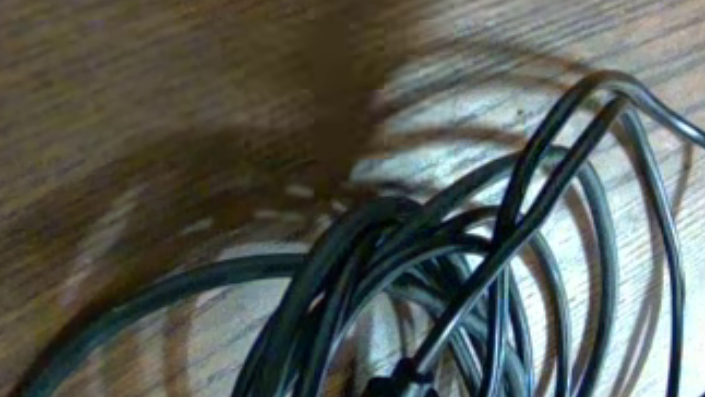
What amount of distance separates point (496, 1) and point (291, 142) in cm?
5.2

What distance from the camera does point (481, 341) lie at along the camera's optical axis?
14.1cm

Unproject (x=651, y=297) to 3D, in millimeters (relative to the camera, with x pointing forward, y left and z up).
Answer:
(199, -83, -28)

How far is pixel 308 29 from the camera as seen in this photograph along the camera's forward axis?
119 millimetres

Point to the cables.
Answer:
(490, 339)

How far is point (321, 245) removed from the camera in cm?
11.3

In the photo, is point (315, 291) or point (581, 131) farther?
point (581, 131)

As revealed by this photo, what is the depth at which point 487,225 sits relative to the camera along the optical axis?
0.15m

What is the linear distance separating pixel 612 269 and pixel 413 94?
8.1cm

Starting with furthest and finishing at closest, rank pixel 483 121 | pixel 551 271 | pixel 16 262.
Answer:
pixel 551 271, pixel 483 121, pixel 16 262

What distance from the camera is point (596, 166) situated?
17.2 centimetres

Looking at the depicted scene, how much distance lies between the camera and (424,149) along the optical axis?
0.456 ft

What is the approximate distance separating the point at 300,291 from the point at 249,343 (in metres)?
0.02

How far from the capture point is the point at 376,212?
123mm

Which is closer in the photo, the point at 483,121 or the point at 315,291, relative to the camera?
the point at 315,291

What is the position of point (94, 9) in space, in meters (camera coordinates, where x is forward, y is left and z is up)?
(0.099, 0.036, 0.026)

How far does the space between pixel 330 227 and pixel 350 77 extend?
0.03 m

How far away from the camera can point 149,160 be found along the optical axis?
107mm
